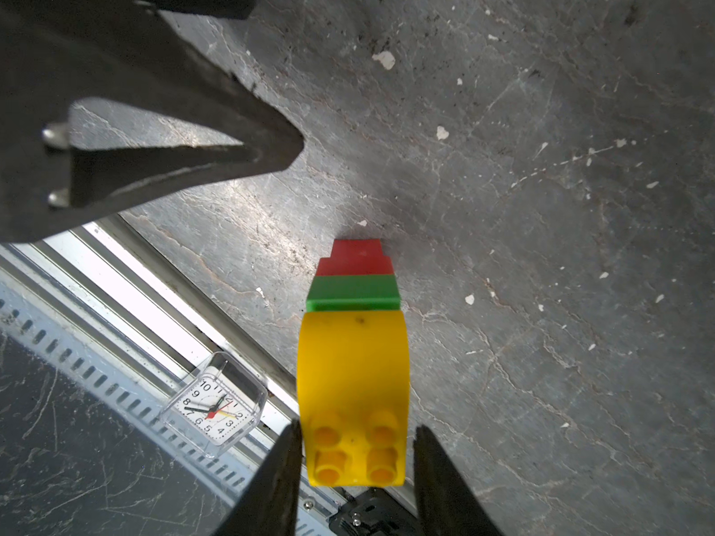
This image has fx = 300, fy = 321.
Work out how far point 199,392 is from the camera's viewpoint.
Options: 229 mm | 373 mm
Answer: 229 mm
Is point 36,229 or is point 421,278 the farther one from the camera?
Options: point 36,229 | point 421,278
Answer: point 421,278
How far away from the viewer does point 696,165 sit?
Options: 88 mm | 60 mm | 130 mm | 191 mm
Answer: 191 mm
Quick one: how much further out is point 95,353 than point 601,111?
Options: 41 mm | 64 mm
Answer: 64 mm
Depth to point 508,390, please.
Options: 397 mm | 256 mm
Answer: 256 mm
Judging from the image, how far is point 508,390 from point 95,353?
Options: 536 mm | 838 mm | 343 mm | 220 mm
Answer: 343 mm
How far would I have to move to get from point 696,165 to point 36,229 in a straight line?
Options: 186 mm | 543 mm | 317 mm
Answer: 317 mm
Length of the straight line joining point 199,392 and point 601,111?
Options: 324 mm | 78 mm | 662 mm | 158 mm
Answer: 324 mm
